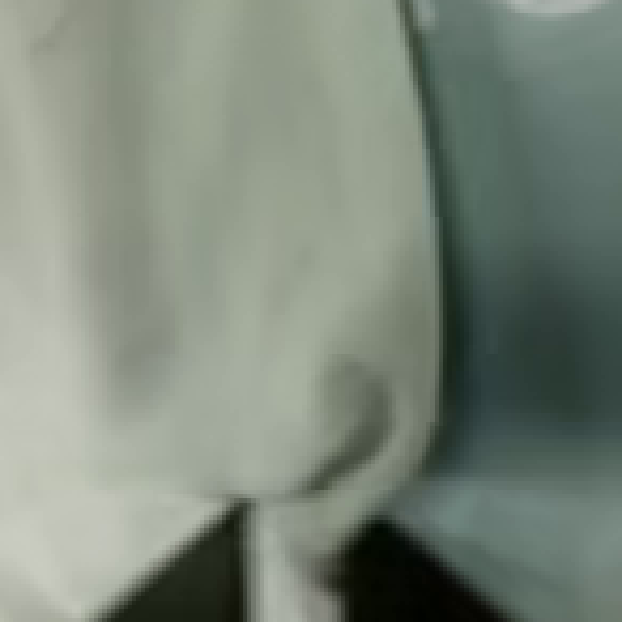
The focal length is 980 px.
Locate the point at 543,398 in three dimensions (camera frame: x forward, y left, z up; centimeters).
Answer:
(13.7, -3.3, -1.2)

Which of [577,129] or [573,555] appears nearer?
[577,129]

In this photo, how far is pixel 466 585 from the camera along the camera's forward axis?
6.06 inches

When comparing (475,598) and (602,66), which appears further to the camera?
(475,598)

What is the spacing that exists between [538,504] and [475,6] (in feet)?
0.249

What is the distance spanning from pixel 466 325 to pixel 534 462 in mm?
25

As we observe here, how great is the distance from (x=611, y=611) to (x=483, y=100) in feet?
0.271

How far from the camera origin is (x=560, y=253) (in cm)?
12.1

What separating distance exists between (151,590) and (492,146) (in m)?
0.081

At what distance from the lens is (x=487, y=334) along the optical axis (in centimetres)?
13.5

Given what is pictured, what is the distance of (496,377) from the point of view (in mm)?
139

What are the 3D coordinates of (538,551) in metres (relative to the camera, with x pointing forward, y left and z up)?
(0.150, -0.035, -0.037)

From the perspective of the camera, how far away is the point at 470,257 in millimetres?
128

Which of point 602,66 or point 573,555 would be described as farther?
point 573,555

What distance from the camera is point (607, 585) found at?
147mm

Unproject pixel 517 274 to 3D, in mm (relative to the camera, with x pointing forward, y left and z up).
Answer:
(126, -26, 5)

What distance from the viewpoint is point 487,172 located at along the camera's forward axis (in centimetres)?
12.0

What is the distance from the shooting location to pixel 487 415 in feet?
0.477

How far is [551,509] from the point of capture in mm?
145

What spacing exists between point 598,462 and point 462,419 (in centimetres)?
2.2
